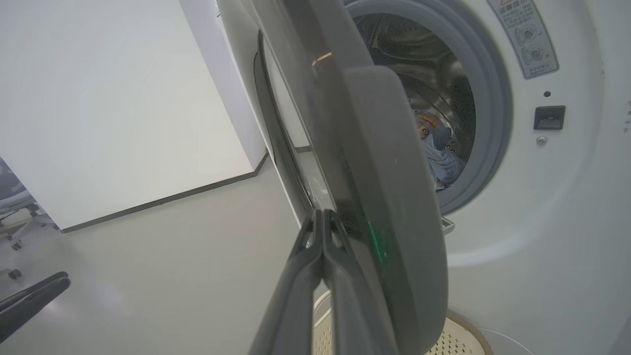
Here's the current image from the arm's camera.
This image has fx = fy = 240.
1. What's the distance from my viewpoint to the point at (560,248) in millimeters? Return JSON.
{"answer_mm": 253}
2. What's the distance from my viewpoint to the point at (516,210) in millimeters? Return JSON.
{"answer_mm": 284}
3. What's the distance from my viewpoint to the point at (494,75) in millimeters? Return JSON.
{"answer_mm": 234}
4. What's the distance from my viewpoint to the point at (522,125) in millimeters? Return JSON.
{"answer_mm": 239}
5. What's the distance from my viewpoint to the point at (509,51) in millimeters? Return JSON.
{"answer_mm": 217}
